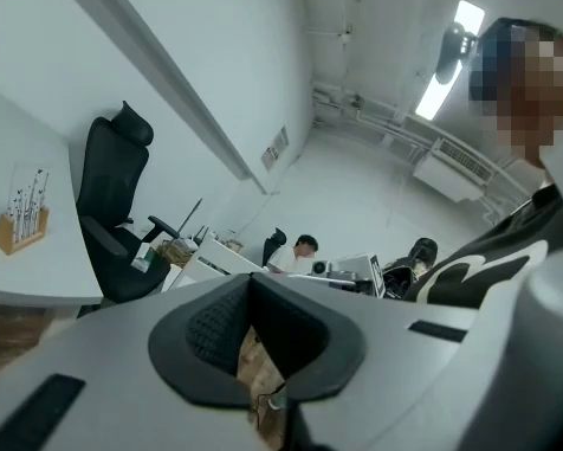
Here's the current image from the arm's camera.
Between the spot at (366,62) and the spot at (325,69), what's closest to the camera?
A) the spot at (366,62)
B) the spot at (325,69)
-> A
How far apart, point to point, are the spot at (147,249) and the spot at (366,62)?
A) 0.57 meters
B) 1.23 meters
C) 0.27 meters
D) 2.63 meters
-> D
how far away is the spot at (356,111) from the camera in this shot
A) 1.15 meters
B) 2.11 meters
-> B
Could you check if the spot at (252,39) is closer to the camera than 2 meters?
A) No
B) Yes
-> B
What's the straight distance from the spot at (356,111) over to the spot at (269,213)?
A) 0.52 meters
B) 1.92 meters
C) 1.00 meters
-> B
The spot at (85,168) from the spot at (252,39), distance?
A) 1.42 meters
B) 2.79 meters
C) 0.72 meters
-> A
How far back from the lens is the spot at (269,213)?
A) 1.40 meters
B) 2.62 meters
C) 4.91 meters
-> B
Which has the larger distance to the camera, the spot at (85,168) or the spot at (147,249)?
A) the spot at (147,249)
B) the spot at (85,168)
-> A
